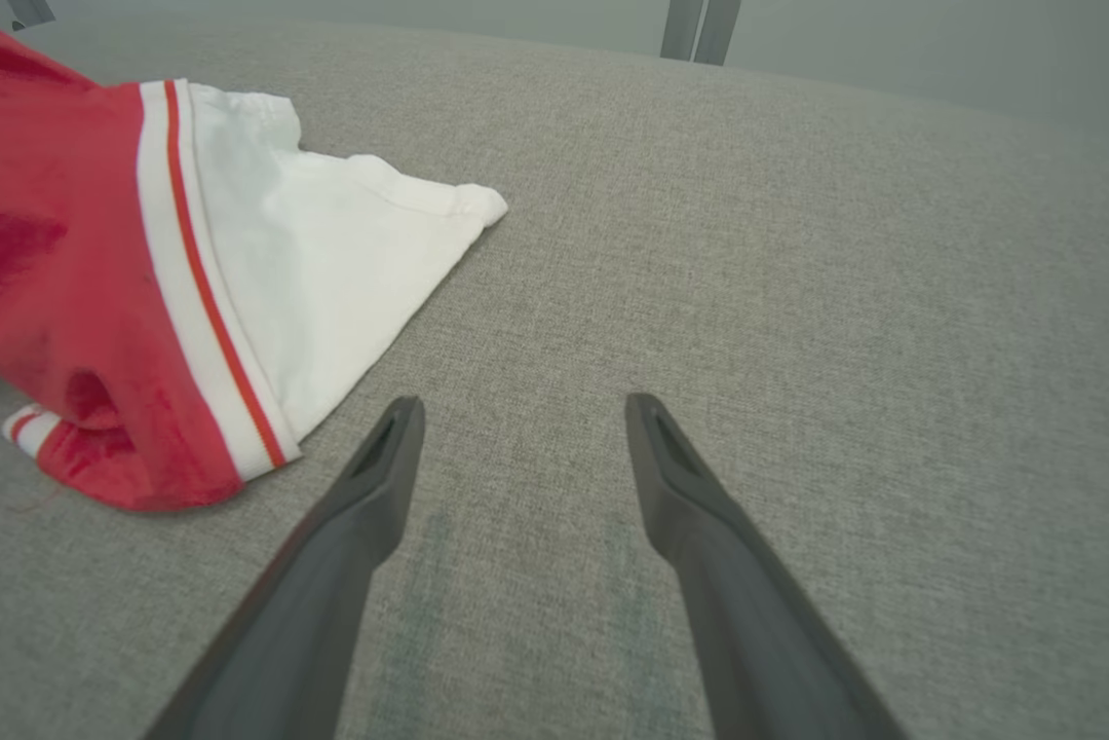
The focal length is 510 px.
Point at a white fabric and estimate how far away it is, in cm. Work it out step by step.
Position in the image: (343, 234)
Endpoints: (194, 139), (405, 323)
Span in pixels = √((405 − 194)² + (323 − 139)²) = 280 px
True span ≈ 10.0 cm
Depth = focal length × true span / span in pixels = 510 × 10.0 / 280 = 18.2 cm
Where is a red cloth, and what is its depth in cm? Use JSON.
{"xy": [0, 263], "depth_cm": 13.4}
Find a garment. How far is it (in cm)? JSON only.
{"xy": [110, 245], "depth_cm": 13.8}
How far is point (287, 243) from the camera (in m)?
0.186
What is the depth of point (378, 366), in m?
0.164
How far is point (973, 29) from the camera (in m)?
0.475
